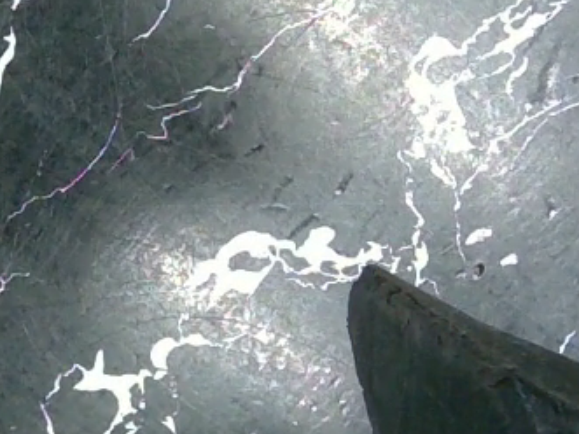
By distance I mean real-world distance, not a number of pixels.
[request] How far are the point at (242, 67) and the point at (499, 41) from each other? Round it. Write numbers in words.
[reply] seven centimetres
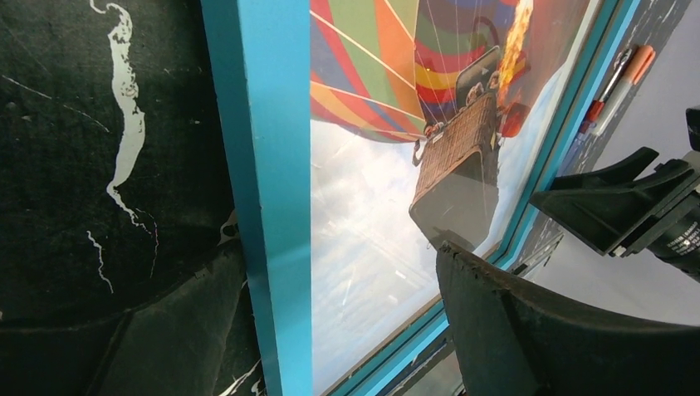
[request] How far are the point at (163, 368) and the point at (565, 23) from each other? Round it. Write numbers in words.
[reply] thirty-one centimetres
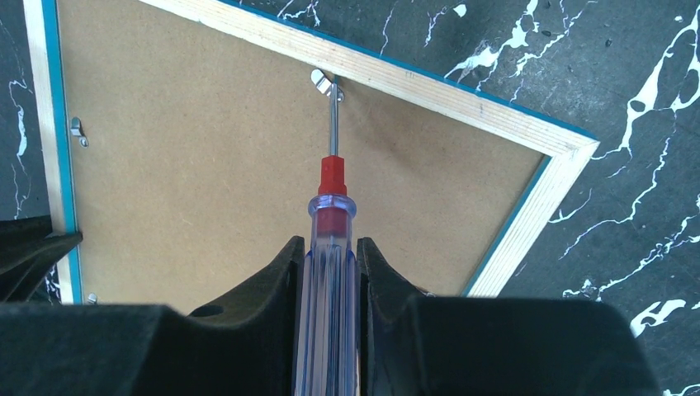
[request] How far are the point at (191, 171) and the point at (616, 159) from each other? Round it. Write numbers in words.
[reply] twenty-six centimetres
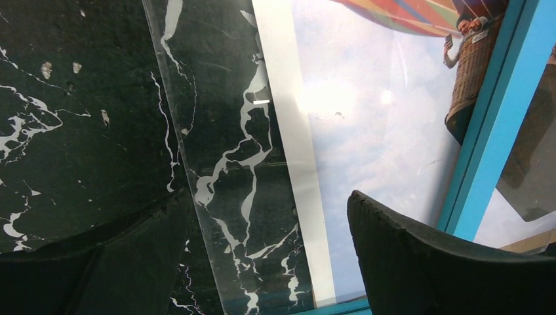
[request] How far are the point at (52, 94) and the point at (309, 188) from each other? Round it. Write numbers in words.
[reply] fourteen centimetres
